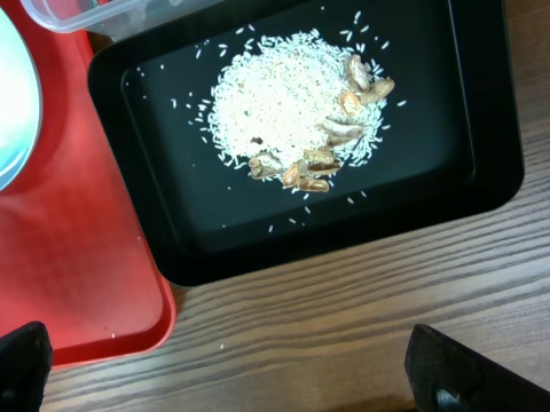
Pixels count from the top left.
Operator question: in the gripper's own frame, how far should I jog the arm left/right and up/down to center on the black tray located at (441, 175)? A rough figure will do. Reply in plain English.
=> Move 17 cm right and 3 cm down.
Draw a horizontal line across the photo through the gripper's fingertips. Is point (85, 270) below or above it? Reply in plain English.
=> In the photo, point (85, 270) is above the gripper's fingertips.
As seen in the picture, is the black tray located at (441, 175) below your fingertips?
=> No.
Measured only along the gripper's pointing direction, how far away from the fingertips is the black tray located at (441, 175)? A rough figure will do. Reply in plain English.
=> About 20 cm, forward only.
